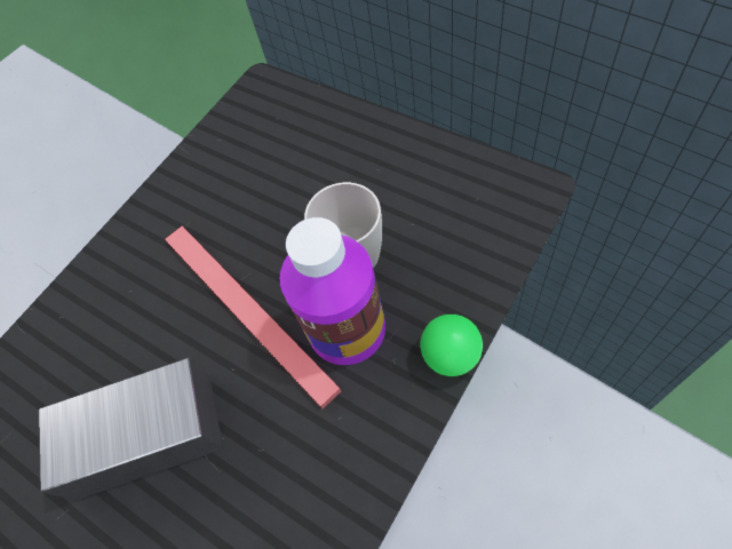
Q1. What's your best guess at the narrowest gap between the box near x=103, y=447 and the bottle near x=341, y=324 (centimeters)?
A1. ~7.4 centimetres

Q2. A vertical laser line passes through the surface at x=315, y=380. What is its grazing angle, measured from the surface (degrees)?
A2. ~90°

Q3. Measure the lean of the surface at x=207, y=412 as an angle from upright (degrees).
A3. ~0°

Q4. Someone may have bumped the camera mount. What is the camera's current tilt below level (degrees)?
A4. ~60°

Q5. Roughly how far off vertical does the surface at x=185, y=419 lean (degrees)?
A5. ~90°

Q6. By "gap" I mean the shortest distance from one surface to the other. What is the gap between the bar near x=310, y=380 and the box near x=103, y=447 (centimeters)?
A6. ~4.1 centimetres

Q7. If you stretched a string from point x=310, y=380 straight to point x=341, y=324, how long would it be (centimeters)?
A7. ~6.8 centimetres

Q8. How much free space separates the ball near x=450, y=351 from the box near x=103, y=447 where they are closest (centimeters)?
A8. ~14.3 centimetres

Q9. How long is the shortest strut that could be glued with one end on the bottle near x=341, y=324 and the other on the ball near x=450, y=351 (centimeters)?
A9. ~2.8 centimetres

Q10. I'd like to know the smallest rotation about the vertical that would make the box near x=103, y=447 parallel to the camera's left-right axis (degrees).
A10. ~18°

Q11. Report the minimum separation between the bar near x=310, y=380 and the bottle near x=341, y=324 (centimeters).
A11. ~0.6 centimetres

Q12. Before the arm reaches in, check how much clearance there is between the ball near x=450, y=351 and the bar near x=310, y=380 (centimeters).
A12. ~5.9 centimetres

